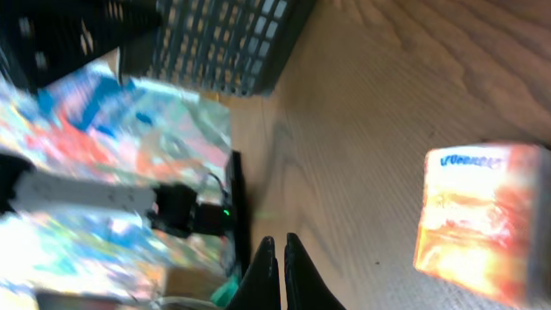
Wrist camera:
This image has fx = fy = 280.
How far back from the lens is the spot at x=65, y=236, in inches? 43.9 inches.
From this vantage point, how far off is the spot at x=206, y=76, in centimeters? 52.4 centimeters.
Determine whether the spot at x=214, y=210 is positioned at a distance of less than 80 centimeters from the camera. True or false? True.
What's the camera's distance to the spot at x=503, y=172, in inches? 5.1 inches.
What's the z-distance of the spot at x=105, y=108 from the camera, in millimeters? 984 millimeters.
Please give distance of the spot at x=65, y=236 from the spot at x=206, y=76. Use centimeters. 103.9 centimeters.
